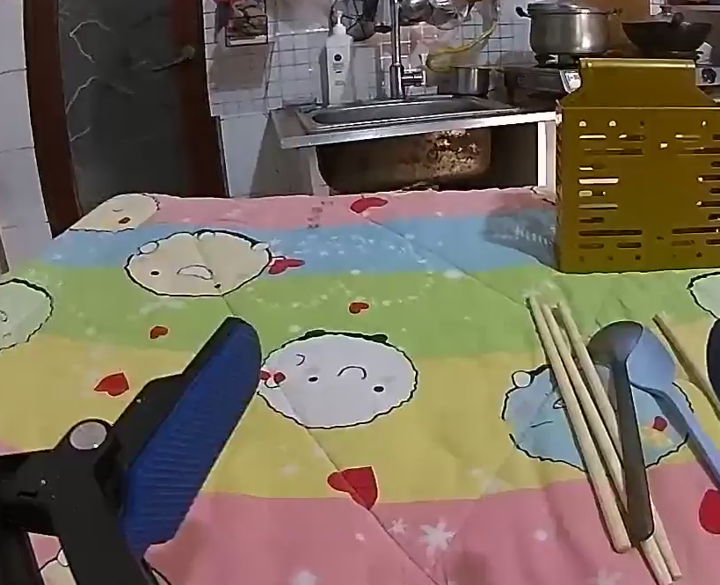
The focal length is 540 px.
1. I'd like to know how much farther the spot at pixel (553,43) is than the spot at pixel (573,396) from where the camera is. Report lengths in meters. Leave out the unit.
1.08
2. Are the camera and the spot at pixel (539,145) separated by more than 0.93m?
yes
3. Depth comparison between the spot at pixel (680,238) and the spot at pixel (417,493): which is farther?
spot at pixel (680,238)
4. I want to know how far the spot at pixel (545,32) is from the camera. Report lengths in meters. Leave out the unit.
1.35
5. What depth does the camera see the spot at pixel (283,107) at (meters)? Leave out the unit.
1.61
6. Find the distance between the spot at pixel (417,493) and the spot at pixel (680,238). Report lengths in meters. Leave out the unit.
0.29
